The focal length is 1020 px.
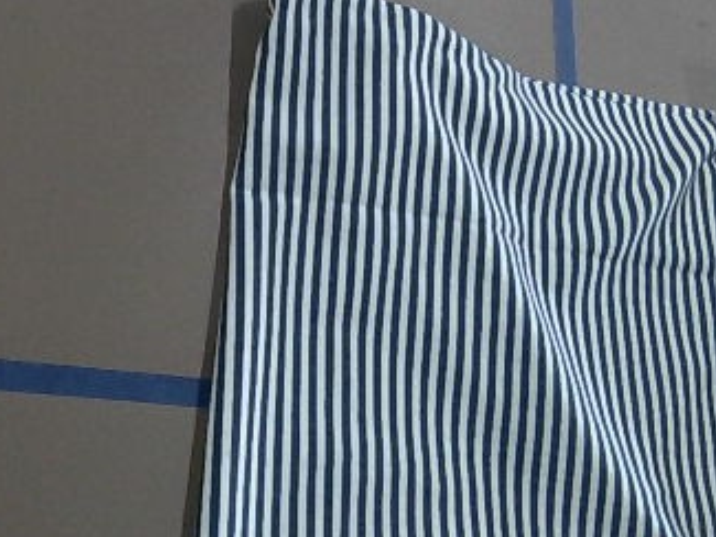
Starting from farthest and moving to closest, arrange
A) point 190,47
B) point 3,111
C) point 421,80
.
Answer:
1. point 421,80
2. point 190,47
3. point 3,111

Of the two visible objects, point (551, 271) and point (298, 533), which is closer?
point (298, 533)

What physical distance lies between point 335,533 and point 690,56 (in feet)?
0.887

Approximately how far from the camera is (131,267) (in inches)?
13.72

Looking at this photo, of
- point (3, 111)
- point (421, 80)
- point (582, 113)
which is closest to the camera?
point (3, 111)

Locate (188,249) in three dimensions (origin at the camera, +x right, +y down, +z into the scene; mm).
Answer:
(-60, -7, 358)

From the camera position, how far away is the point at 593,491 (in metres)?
0.390

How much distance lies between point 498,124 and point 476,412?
0.116 m

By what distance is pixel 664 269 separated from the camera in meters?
0.435

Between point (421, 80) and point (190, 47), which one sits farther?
point (421, 80)

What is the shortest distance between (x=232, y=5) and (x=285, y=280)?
110mm

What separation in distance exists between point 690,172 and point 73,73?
0.260 m

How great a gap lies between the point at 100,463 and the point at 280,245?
0.100 meters

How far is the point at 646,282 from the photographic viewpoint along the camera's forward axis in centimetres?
43.1

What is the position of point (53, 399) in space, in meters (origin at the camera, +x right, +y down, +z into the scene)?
(-0.099, 0.043, 0.328)

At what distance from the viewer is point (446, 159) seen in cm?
39.9

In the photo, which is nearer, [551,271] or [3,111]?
[3,111]

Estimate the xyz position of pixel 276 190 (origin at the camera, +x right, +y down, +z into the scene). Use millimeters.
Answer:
(-30, -29, 376)

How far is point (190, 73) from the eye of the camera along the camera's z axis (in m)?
0.375

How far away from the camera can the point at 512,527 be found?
38.1cm

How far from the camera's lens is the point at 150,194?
1.174 ft

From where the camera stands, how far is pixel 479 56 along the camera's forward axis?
0.420m

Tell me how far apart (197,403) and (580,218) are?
0.176 m
